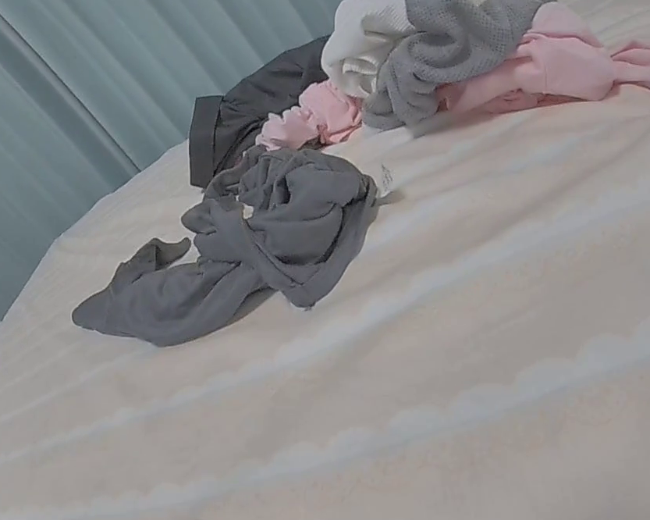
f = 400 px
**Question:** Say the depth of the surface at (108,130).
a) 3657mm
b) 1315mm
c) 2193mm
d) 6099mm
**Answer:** b

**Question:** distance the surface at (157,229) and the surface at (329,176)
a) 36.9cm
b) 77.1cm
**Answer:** a

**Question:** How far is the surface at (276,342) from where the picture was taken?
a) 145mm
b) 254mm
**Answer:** b

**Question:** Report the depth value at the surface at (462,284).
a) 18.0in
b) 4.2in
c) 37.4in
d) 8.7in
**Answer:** d

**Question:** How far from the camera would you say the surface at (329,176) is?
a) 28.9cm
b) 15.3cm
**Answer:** a

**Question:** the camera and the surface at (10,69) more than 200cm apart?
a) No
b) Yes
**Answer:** a

